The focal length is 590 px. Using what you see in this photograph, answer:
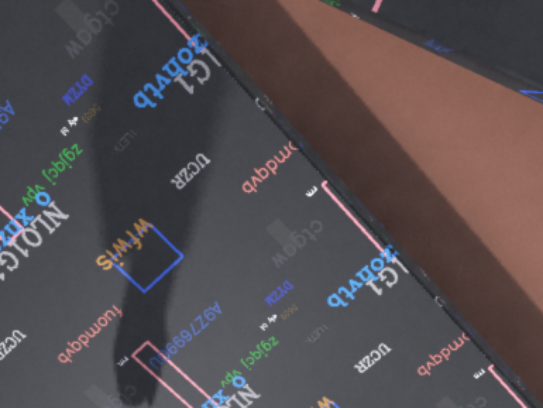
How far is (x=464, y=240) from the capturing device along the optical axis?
0.162 m

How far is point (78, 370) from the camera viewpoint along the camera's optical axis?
150mm

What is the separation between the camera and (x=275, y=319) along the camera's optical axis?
14.4cm

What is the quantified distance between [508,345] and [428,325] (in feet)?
0.143

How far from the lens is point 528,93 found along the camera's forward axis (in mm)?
146

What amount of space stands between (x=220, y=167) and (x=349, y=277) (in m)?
0.040

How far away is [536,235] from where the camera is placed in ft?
0.527

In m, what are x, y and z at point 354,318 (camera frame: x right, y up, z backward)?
(0.021, -0.028, -0.142)

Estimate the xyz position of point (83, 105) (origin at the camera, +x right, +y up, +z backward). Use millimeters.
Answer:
(-41, 21, -136)

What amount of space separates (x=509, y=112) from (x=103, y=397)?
13.0cm

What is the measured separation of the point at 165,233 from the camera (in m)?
0.141

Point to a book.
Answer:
(168, 316)

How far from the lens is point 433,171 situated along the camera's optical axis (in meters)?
0.159

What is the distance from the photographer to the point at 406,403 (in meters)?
0.146

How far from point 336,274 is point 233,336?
0.099 feet
